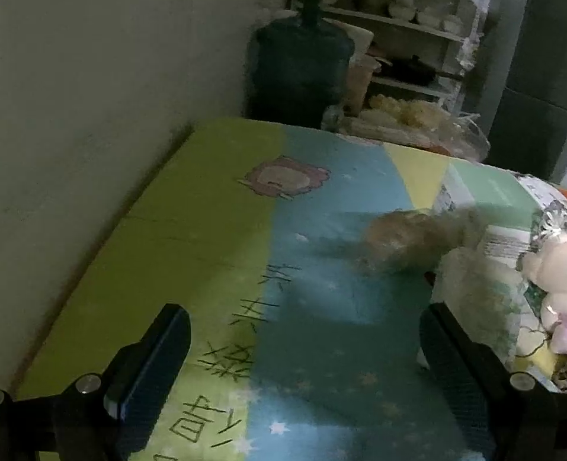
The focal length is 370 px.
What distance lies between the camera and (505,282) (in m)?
0.185

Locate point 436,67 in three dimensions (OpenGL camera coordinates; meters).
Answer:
(0.928, 0.995, -1.927)

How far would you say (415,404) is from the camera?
6.68 inches

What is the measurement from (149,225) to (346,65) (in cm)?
82.6

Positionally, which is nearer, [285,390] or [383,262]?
[285,390]

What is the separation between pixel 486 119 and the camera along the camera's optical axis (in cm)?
175.3

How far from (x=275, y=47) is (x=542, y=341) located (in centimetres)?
88.0

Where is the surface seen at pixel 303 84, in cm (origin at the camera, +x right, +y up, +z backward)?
(5.0, 38.4, -90.5)

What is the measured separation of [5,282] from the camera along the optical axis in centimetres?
14.3

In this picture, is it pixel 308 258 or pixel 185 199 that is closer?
pixel 308 258

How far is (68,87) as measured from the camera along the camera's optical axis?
0.579 feet

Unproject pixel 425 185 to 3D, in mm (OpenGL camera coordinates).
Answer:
(153, 48, -370)

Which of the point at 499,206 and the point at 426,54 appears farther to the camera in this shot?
the point at 426,54

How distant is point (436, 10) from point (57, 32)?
2.043 m

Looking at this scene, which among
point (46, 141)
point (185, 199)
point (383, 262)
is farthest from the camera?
point (185, 199)

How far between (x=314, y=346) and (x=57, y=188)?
17.6 centimetres

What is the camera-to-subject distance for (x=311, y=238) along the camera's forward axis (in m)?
0.276

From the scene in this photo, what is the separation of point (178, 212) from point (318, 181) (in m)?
0.139

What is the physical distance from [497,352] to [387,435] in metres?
0.074

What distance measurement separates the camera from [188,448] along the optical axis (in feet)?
0.466

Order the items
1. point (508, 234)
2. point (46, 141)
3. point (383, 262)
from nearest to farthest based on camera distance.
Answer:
point (46, 141) < point (508, 234) < point (383, 262)

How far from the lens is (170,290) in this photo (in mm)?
218

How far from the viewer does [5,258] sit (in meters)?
0.143
